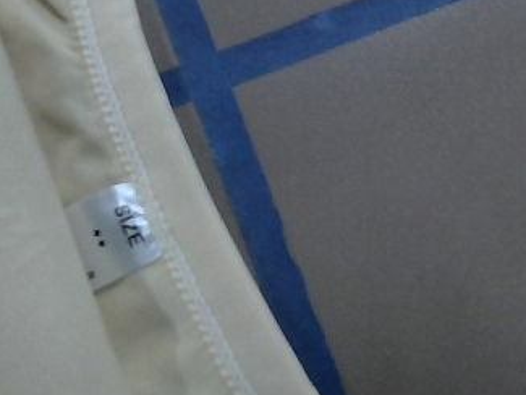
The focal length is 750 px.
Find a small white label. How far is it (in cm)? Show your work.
Location: (112, 235)
Opposite edges: (95, 194), (128, 273)
Span in pixels = √((128 - 95)² + (273 - 194)²) = 86 px
True span ≈ 2.0 cm
Distance from the camera = focal length · true span / span in pixels = 750 · 2.0 / 86 = 17.4 cm
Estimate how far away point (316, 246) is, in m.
0.172
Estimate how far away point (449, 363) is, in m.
0.165
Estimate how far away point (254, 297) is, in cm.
16.6
